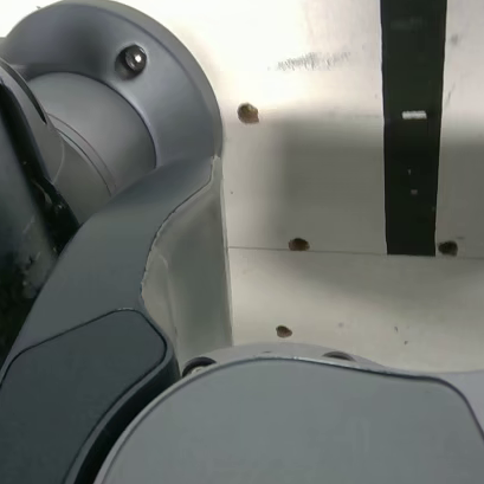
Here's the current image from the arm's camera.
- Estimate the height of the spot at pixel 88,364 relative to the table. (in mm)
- 136 mm
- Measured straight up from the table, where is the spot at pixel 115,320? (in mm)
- 128 mm
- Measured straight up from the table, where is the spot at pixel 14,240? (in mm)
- 103 mm
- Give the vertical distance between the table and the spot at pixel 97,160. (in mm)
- 54 mm
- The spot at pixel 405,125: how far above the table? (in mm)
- 0 mm
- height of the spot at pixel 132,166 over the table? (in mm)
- 39 mm
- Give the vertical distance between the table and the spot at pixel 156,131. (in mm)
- 21 mm
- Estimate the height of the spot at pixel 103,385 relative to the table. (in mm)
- 139 mm
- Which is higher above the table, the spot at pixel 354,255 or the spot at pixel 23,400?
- the spot at pixel 23,400
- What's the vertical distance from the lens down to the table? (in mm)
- 168 mm
